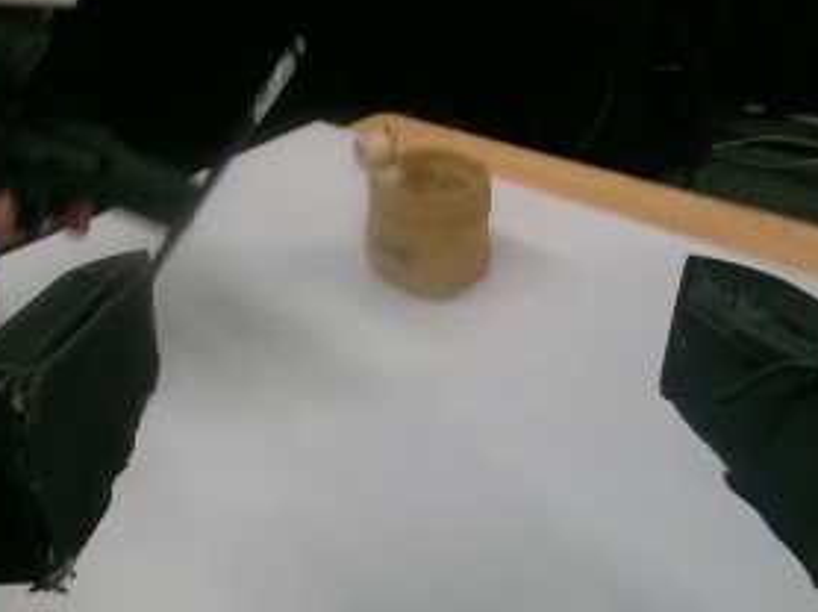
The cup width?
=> The cup: about 8 centimeters.
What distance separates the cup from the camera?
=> About 38 centimeters.
